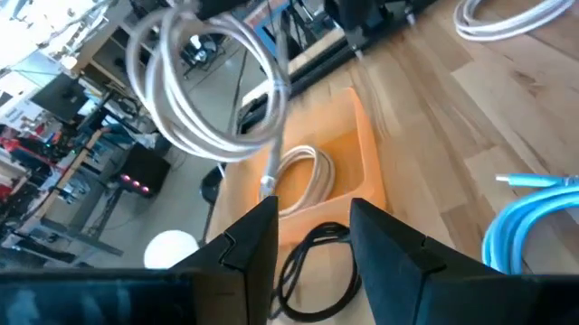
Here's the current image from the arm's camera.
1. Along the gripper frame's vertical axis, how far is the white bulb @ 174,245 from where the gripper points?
5.7 in down
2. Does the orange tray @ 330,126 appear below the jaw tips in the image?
no
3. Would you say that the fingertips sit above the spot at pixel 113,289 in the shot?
yes
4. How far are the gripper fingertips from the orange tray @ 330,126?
approximately 15.0 in
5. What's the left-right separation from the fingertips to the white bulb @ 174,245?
5.7 in to the left
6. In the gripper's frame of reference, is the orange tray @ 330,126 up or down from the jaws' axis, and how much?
1.9 in down
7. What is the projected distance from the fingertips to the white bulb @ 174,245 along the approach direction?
approximately 7.3 in
